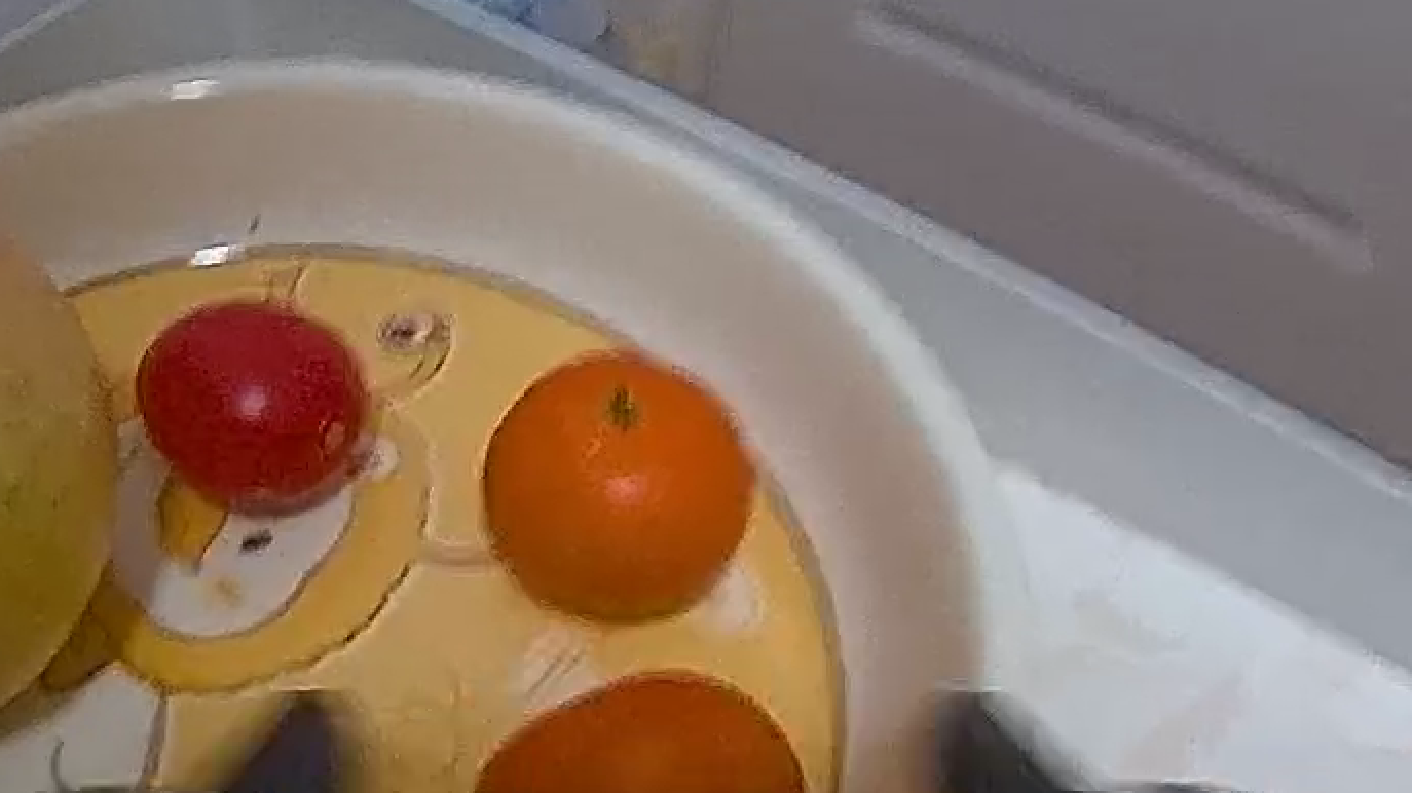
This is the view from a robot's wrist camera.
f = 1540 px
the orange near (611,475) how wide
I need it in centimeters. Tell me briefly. I'd put it at 3.6 centimeters.
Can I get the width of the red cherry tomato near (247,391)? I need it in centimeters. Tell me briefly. I'd say 3.4 centimeters.
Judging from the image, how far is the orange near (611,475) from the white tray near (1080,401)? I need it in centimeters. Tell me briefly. About 7.4 centimeters.
